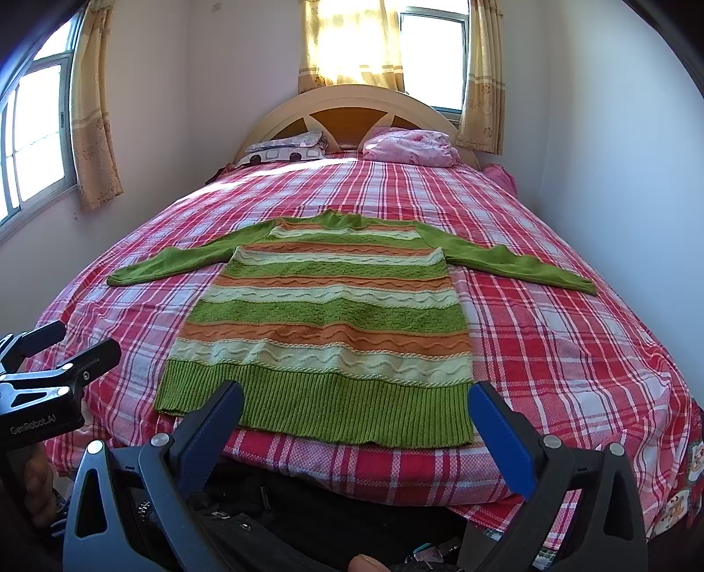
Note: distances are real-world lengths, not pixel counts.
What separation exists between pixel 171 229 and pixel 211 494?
813mm

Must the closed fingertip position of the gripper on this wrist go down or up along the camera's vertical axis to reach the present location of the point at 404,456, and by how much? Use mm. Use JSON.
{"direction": "down", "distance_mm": 112}

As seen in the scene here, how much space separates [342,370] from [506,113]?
7.416ft

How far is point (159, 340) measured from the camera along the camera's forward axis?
1.116 feet

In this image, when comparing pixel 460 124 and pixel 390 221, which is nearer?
pixel 390 221

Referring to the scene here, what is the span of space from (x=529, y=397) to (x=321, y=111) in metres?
2.08

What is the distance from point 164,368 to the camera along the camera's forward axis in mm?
306

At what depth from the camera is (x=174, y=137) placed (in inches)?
61.96

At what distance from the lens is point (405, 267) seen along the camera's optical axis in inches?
18.24

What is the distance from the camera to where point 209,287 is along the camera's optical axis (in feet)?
1.42

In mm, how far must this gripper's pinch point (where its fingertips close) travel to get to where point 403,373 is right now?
183

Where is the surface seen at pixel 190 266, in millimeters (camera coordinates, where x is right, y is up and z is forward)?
(-347, 76, 495)

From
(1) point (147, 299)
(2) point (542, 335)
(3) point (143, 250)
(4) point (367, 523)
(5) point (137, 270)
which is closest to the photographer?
(4) point (367, 523)

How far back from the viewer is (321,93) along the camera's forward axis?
151.9 centimetres

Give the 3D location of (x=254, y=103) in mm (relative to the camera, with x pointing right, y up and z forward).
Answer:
(-797, 1587, 1613)

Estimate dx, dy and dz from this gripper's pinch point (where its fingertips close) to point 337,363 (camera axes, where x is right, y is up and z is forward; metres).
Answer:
(-0.021, -0.032, 0.170)

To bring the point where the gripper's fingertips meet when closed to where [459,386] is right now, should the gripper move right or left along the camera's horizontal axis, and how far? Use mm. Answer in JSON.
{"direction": "right", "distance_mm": 117}

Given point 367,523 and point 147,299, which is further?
point 147,299

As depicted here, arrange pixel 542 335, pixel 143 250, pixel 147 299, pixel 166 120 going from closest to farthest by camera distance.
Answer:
pixel 542 335, pixel 147 299, pixel 143 250, pixel 166 120

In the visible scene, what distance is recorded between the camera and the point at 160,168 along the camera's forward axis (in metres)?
1.53

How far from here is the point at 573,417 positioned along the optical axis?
0.730ft

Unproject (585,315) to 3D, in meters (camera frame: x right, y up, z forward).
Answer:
(0.423, -0.024, 0.360)

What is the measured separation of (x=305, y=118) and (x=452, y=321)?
1970 mm

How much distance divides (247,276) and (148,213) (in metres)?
1.81

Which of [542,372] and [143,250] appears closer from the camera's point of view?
[542,372]

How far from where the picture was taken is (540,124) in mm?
1441

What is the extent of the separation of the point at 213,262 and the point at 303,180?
0.70m
